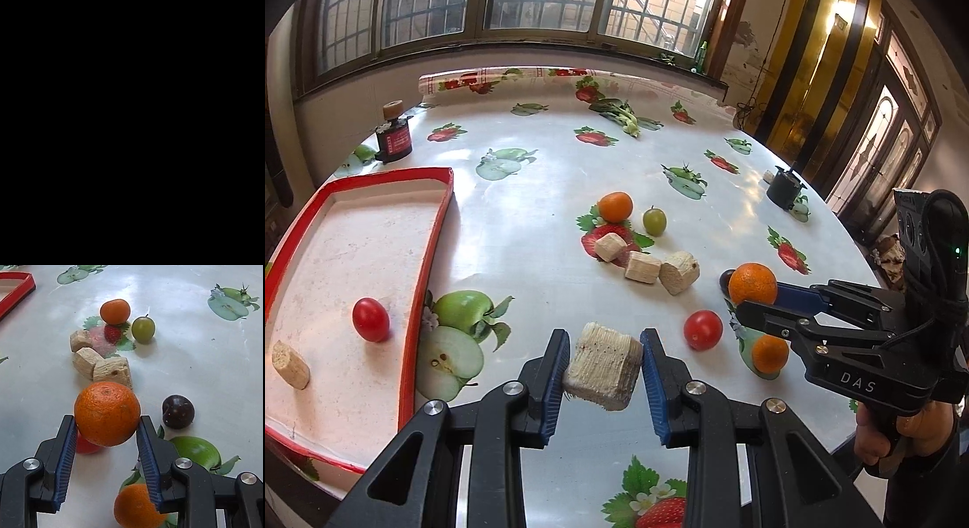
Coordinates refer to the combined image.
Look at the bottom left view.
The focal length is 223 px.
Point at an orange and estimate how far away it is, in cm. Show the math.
Pixel: (107, 414)
Edges: (73, 414), (140, 414)
Span in the image = 140 - 73 = 67 px
Real span ≈ 3.5 cm
Depth = focal length · real span / span in the image = 223 · 3.5 / 67 = 11.6 cm
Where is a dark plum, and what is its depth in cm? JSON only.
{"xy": [178, 411], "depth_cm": 16.1}
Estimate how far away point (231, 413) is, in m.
0.169
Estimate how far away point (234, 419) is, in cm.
16.6
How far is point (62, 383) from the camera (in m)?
0.219
